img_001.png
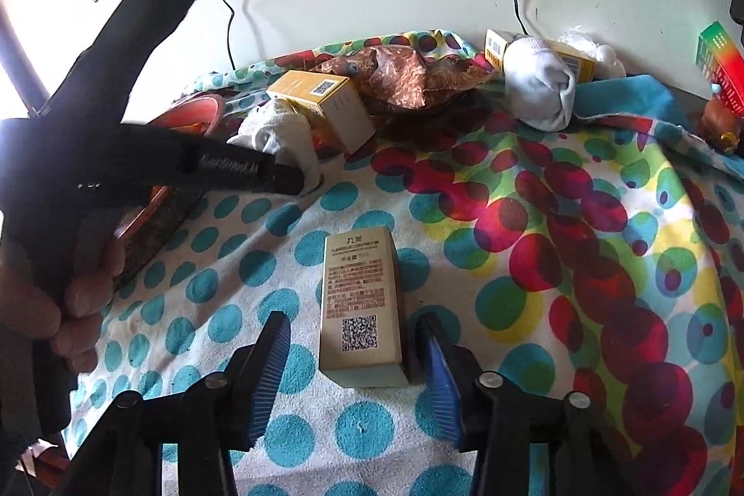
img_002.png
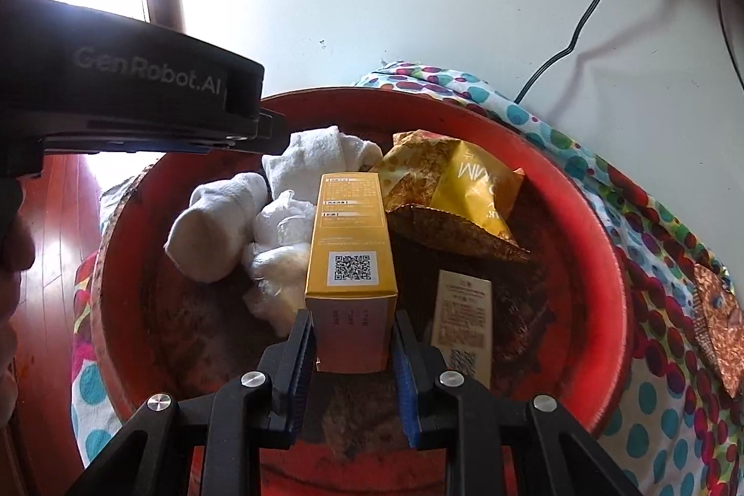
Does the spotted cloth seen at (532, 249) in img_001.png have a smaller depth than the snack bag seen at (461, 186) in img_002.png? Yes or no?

yes

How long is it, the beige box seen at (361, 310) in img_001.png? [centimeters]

6.5 cm

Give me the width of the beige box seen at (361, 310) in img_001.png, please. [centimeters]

2.9 cm

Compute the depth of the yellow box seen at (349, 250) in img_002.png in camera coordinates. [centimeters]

11.3 cm

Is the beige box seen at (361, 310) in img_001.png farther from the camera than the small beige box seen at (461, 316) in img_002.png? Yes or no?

no

